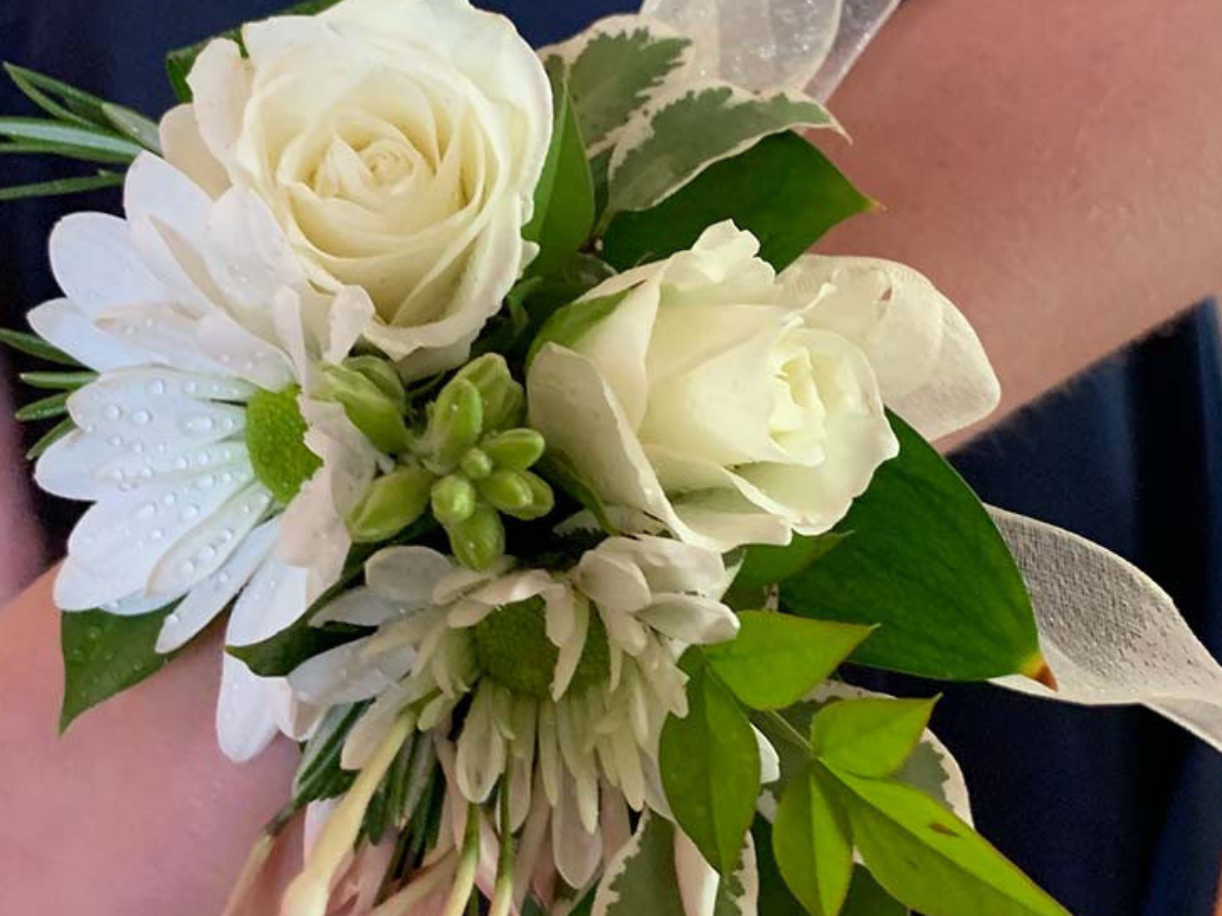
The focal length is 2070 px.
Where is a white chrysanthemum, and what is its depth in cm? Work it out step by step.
Pixel: (199, 427)
Edge pixels: (155, 158), (252, 755)
Size in the image = sqrt((252 - 155)^2 + (755 - 158)^2) = 605 px
Real size ≈ 7.2 cm
Distance = focal length * real size / size in the image = 2070 * 7.2 / 605 = 24.6 cm
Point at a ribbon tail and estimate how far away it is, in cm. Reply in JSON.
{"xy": [1206, 701], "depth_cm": 26.5}
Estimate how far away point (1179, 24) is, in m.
0.289
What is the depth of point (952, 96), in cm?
29.0
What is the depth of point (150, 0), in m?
0.419
